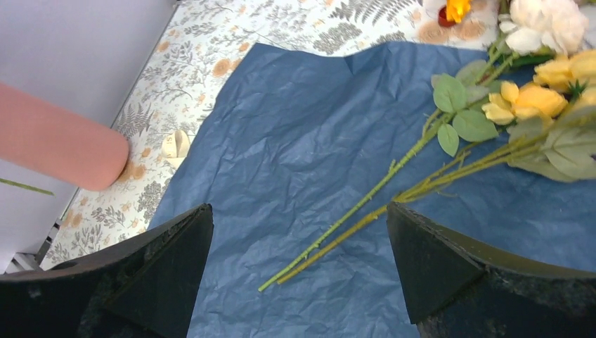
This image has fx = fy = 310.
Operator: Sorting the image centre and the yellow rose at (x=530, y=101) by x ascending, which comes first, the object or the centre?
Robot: the centre
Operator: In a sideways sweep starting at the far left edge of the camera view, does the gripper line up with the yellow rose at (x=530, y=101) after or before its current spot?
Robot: after
